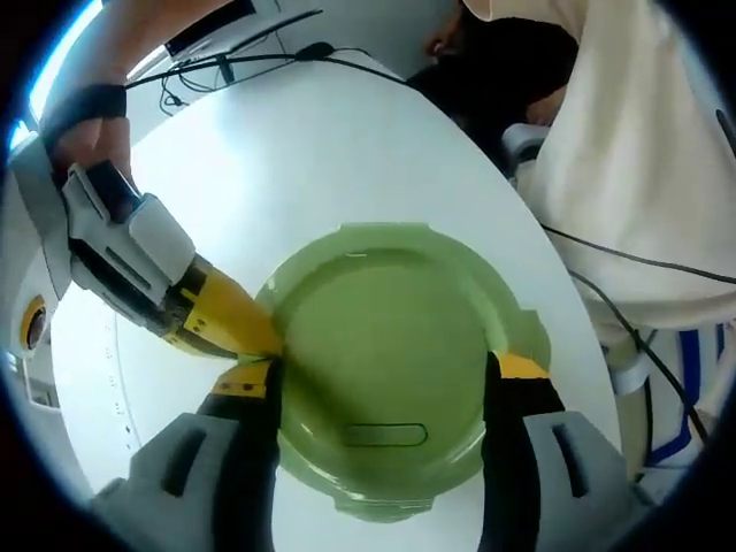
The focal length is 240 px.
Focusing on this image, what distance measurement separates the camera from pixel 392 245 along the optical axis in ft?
0.455

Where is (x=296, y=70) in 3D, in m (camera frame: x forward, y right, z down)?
(0.390, -0.176, -0.422)

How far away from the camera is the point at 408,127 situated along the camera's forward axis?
290 millimetres

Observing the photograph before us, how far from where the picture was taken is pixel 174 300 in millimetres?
64

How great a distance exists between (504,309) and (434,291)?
4.2 cm

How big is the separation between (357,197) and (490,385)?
0.209 metres

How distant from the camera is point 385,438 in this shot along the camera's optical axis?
0.335 ft

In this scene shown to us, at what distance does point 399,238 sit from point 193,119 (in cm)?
55.3

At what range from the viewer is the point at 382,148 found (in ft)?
0.892

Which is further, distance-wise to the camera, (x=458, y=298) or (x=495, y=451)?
(x=458, y=298)

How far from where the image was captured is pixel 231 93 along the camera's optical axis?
14.71 inches

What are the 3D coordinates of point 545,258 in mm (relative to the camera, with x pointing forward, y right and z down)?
(215, 181, -5)

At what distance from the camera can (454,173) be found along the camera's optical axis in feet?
0.842

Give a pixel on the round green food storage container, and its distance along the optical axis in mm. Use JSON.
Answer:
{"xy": [391, 334], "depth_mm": 124}

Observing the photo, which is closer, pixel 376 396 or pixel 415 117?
pixel 376 396

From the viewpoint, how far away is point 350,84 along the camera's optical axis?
1.133 feet

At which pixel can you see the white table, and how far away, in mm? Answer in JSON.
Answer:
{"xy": [311, 150], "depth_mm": 275}

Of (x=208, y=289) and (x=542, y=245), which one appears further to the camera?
(x=542, y=245)

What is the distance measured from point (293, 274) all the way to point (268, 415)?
8.1 cm
